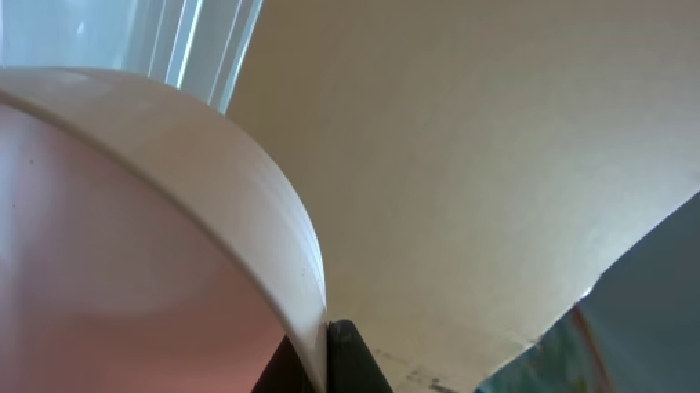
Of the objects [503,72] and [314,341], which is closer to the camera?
[314,341]

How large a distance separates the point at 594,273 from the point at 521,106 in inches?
13.08

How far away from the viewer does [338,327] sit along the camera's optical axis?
0.283 ft

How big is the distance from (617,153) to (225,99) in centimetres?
52.9

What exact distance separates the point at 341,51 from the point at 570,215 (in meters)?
0.420

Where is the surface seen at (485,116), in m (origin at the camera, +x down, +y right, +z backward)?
(-0.109, 0.183, -0.617)

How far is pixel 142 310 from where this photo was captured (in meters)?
0.138

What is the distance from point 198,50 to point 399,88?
301 mm

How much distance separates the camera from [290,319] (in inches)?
2.74

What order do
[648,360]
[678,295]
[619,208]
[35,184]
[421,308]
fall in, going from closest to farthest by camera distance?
[35,184]
[619,208]
[421,308]
[678,295]
[648,360]

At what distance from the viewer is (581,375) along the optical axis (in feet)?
5.026

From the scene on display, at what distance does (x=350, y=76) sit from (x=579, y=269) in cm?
48.8

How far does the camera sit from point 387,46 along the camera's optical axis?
1.887 ft

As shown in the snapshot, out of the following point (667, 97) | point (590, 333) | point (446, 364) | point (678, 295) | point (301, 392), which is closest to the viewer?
point (301, 392)

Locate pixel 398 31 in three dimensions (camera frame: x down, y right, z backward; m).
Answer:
(-0.210, 0.060, -0.563)

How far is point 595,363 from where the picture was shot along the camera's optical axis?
1503mm

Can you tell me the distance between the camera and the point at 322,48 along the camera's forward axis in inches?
23.09

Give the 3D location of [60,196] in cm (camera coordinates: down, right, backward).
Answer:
(0.0, -8.0, -11.9)

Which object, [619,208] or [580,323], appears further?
[580,323]

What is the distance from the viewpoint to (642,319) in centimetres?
139.4

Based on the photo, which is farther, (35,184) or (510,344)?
(510,344)

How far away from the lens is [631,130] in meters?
0.607

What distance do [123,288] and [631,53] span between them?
62.0cm
